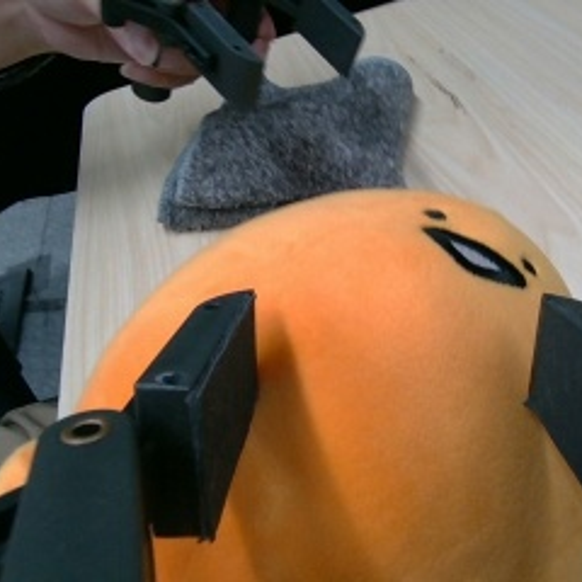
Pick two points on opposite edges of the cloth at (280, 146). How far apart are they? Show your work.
Actual size ≈ 15.0 cm
Opposite edges: (170, 173), (411, 116)
Size in pixels = √((411 - 170)² + (173 - 116)²) = 248 px
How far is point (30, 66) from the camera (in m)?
0.335
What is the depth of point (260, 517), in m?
0.093
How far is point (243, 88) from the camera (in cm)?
21.0
